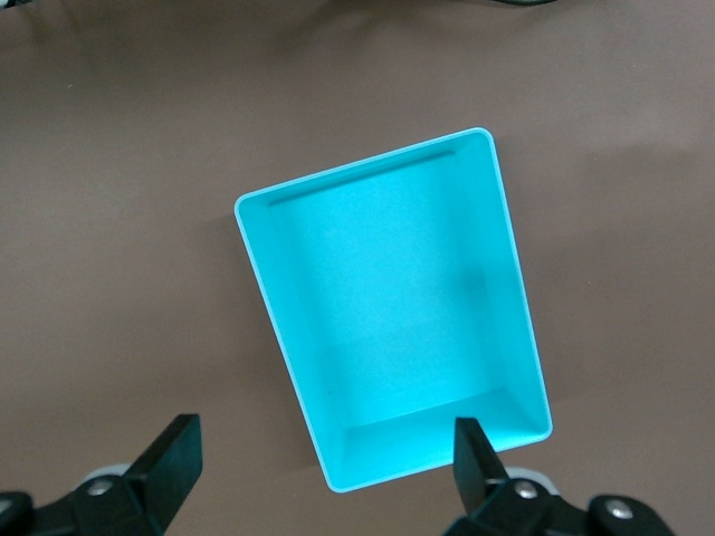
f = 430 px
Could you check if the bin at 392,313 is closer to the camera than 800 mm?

Yep.

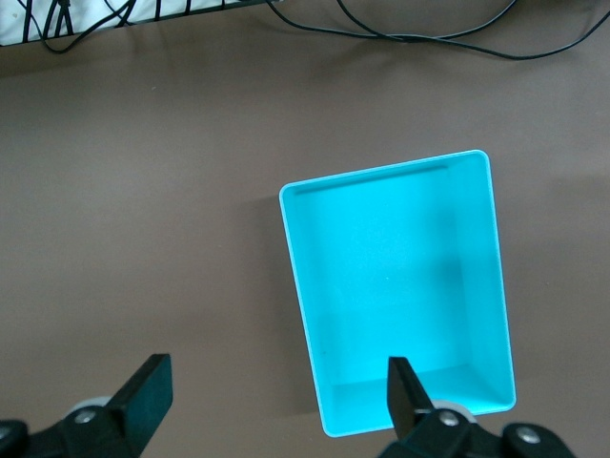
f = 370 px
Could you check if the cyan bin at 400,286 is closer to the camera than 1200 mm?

Yep.

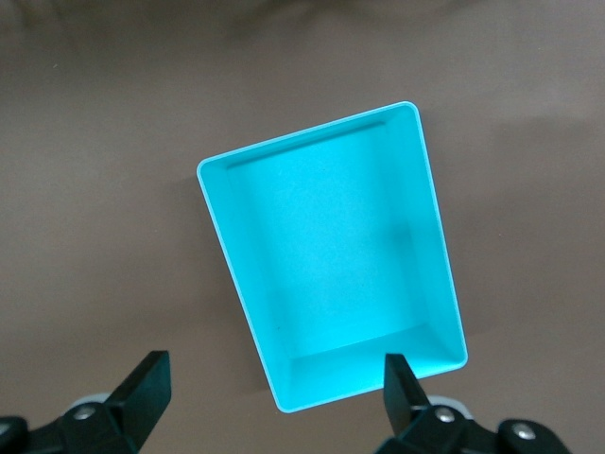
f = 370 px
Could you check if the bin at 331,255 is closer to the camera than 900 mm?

Yep.

